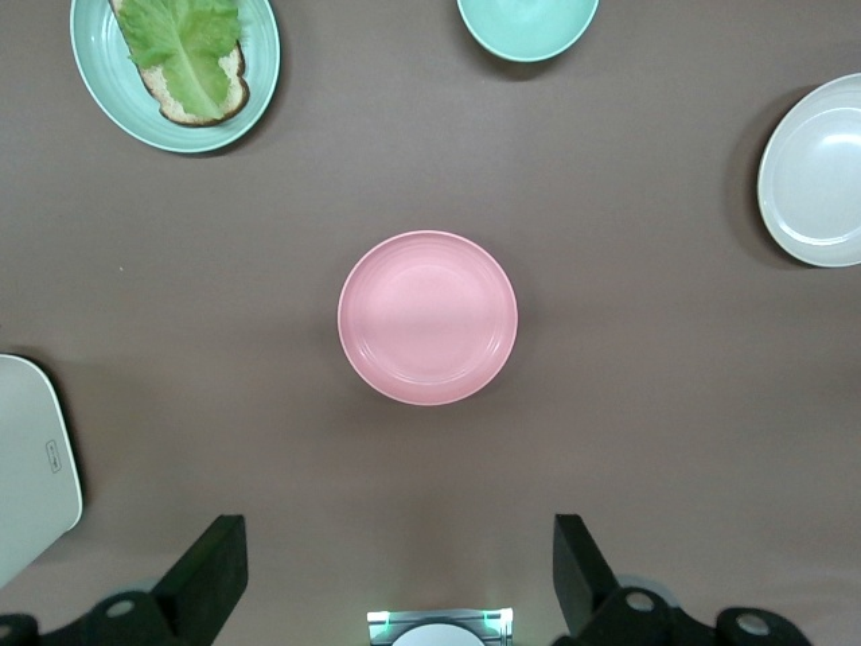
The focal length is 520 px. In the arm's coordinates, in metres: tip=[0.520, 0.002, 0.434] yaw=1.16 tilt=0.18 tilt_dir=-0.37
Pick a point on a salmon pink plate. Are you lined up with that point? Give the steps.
Salmon pink plate: at (428, 316)
Where the gripper would land: (422, 280)
Error right in the picture ~ 0.005 m
Error up in the picture ~ -0.042 m
Picture right, in the arm's axes = (cos(yaw), sin(yaw)) = (cos(1.16), sin(1.16)) = (0.399, 0.917)
Picture up, in the arm's axes = (-sin(yaw), cos(yaw)) = (-0.917, 0.399)
Move = error right * picture right + error up * picture up = 0.005 * (0.399, 0.917) + (-0.042) * (-0.917, 0.399) = (0.041, -0.012) m
Goal = tip + move = (0.520, 0.002) + (0.041, -0.012) = (0.561, -0.010) m
Length of the move = sqrt(0.041**2 + (-0.012)**2) = 0.043 m
Lined up (within 0.02 m)? 0.043 >= 0.02, so no
